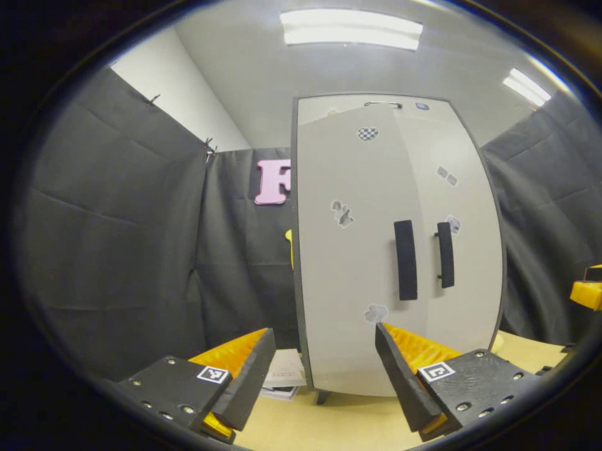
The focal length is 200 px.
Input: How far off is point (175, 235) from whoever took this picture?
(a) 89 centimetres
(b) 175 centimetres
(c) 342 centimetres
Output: (a) 89 centimetres
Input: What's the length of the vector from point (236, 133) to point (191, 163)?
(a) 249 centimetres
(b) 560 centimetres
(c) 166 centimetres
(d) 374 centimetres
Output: (c) 166 centimetres
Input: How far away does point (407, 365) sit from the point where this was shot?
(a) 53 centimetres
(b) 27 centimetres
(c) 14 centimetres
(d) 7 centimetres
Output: (d) 7 centimetres
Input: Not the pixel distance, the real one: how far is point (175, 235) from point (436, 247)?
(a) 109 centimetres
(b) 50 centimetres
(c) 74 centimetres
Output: (a) 109 centimetres
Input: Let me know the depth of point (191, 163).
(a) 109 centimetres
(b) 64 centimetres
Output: (a) 109 centimetres
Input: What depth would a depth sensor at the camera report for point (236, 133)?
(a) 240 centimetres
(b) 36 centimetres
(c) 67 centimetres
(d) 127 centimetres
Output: (a) 240 centimetres
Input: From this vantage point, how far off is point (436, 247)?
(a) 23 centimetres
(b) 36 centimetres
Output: (b) 36 centimetres
